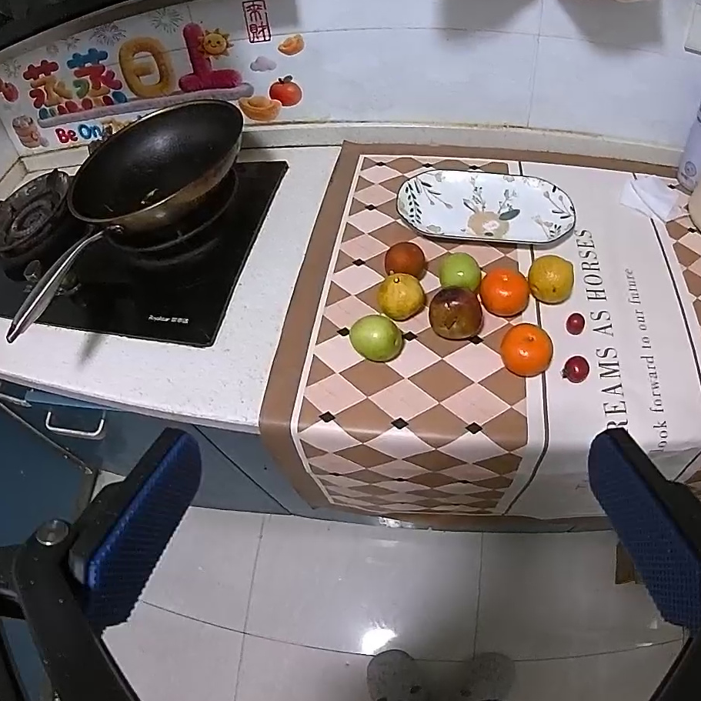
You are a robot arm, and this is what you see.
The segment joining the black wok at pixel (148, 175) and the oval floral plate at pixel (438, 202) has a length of 0.517 m.
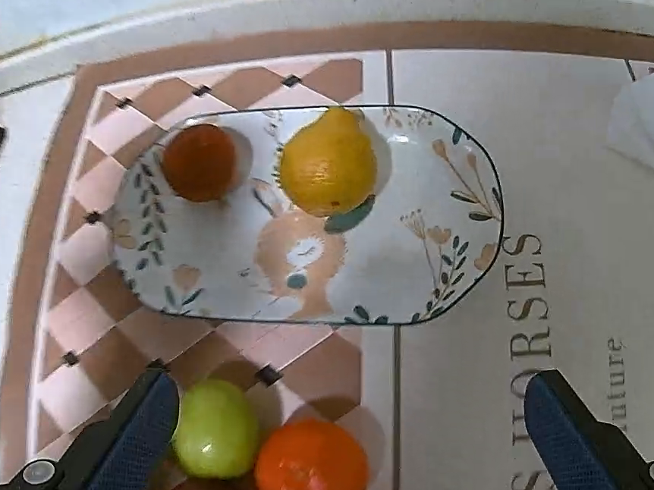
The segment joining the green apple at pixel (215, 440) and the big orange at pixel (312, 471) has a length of 0.059 m.
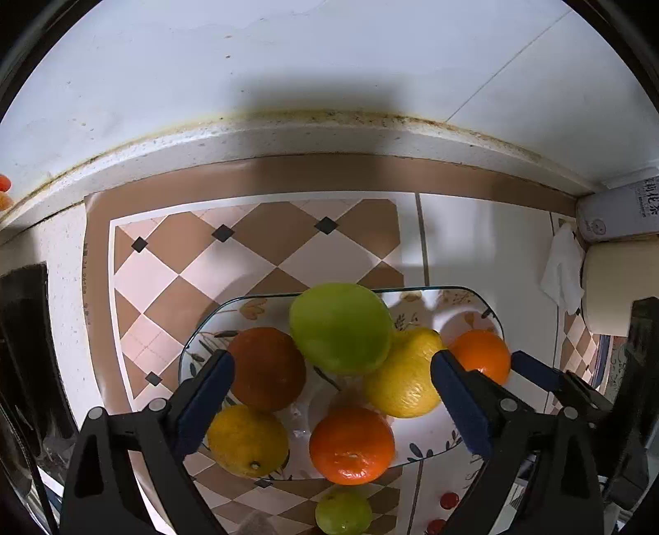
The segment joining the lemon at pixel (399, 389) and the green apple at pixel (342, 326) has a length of 0.057 m.
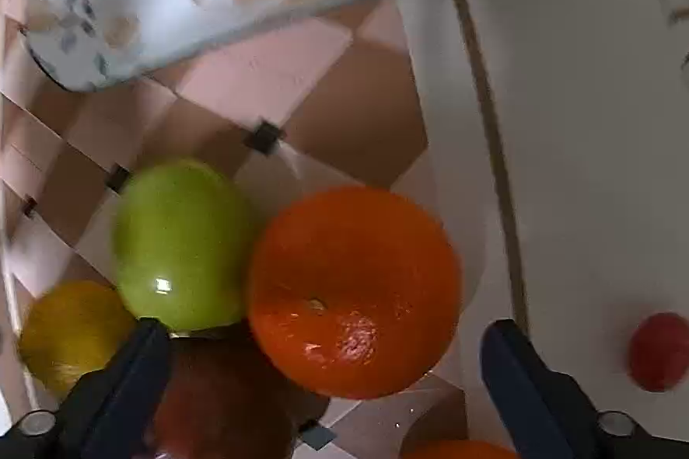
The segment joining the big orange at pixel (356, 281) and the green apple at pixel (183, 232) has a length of 0.057 m.
